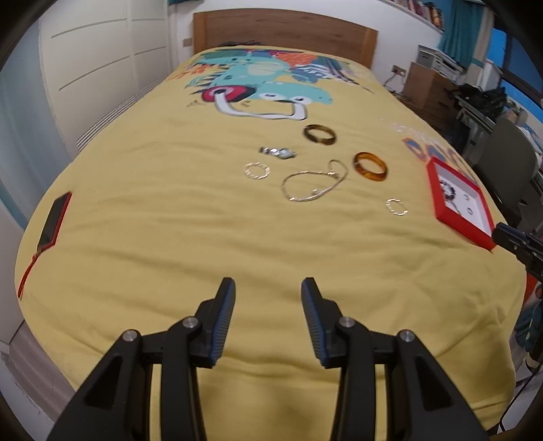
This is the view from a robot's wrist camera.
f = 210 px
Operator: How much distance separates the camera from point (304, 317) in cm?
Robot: 21.4
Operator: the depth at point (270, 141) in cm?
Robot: 40.1
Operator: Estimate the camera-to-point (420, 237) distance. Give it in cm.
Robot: 27.9
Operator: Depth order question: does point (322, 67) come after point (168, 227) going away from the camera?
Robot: yes
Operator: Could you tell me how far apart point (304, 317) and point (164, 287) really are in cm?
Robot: 16.8
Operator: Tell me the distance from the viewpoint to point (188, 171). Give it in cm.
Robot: 34.1
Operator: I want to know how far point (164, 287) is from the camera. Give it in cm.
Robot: 22.2
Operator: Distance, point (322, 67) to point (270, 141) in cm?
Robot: 113.4
